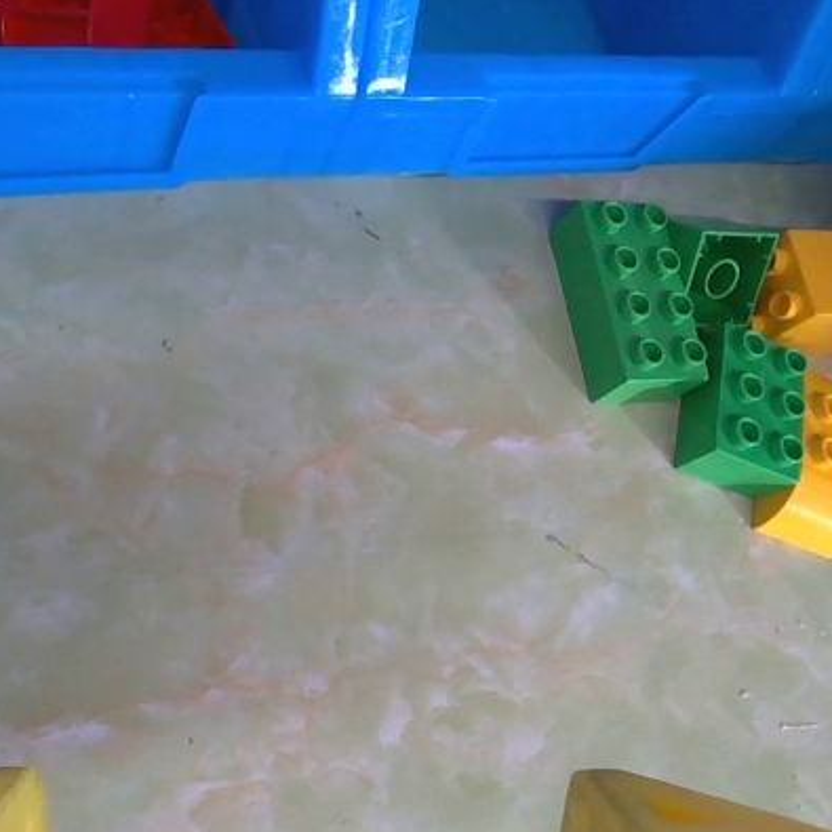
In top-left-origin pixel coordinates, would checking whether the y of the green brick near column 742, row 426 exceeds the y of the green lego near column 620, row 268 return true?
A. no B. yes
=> B
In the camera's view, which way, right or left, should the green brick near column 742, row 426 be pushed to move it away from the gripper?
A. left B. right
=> B
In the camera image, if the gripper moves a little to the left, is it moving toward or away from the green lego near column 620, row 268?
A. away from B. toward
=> A
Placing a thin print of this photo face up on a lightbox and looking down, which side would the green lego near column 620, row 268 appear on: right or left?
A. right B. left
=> A
